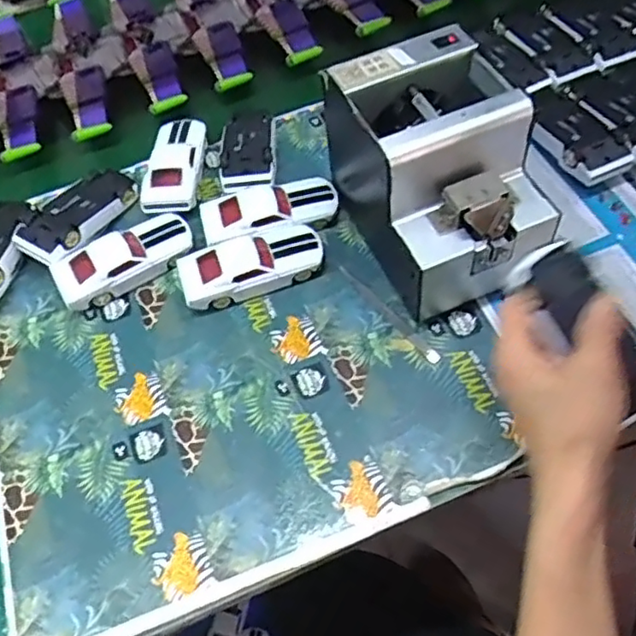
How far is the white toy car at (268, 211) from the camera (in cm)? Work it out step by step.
Endpoints: (200, 221), (337, 194)
Physical span ≈ 13.2 cm
Span in the image = √((337 − 200)² + (221 − 194)²) = 140 px
Focal length ≈ 630 px
Depth = focal length × physical span ÷ span in the image = 630 × 13.2 ÷ 140 = 59.4 cm
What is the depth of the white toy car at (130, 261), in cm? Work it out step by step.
Endpoints: (59, 295), (190, 226)
Physical span ≈ 13.9 cm
Span in the image = √((190 − 59)² + (295 − 226)²) = 148 px
Depth = focal length × physical span ÷ span in the image = 630 × 13.9 ÷ 148 = 59.2 cm
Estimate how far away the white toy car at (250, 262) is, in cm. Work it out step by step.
Endpoints: (182, 290), (322, 242)
Physical span ≈ 13.5 cm
Span in the image = √((322 − 182)² + (290 − 242)²) = 148 px
Depth = focal length × physical span ÷ span in the image = 630 × 13.5 ÷ 148 = 57.5 cm
